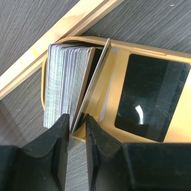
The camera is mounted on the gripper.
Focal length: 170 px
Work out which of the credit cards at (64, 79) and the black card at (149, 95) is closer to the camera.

credit cards

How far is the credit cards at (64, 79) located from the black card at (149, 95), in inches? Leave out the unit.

3.4

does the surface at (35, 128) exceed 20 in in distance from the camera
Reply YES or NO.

NO

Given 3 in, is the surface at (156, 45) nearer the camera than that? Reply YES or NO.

NO

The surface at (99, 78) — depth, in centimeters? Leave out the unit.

14.2

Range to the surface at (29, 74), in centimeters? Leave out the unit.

21.7

